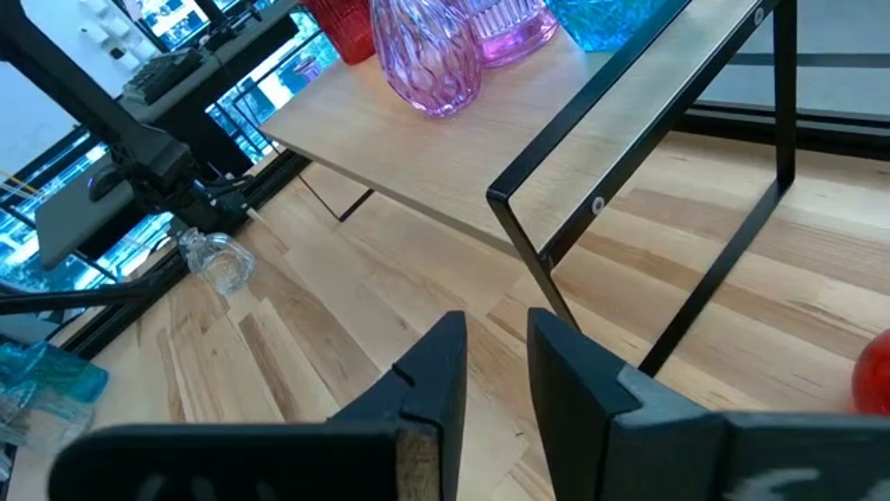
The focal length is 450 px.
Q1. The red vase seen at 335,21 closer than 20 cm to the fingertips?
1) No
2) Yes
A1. 1

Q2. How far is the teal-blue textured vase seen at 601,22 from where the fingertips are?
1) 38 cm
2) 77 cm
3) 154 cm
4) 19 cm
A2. 4

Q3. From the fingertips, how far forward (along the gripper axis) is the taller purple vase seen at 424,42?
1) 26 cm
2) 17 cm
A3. 2

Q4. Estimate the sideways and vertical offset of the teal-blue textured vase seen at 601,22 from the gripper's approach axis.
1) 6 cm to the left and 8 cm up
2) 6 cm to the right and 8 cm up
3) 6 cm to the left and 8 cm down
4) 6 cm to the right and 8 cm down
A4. 2

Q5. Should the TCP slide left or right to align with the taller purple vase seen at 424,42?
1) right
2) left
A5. 2

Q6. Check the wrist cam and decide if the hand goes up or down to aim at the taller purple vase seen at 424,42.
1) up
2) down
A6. 1

